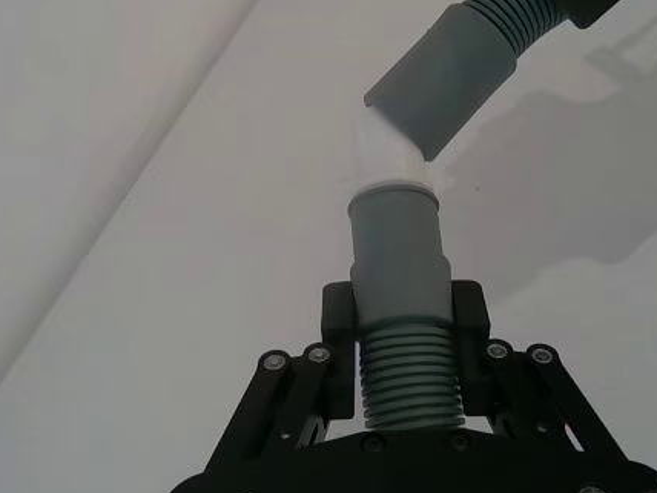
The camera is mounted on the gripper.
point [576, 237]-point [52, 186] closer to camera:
point [576, 237]
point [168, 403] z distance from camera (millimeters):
218
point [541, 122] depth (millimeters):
237
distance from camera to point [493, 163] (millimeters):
233
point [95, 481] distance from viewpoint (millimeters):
208
